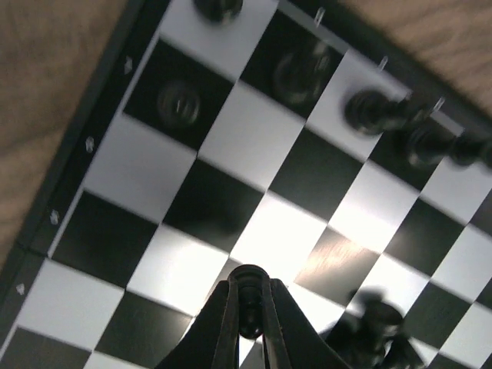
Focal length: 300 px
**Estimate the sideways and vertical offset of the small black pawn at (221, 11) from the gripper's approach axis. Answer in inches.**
left: 0.4 inches, then up: 3.3 inches

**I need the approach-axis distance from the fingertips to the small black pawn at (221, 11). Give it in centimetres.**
about 4.6 centimetres

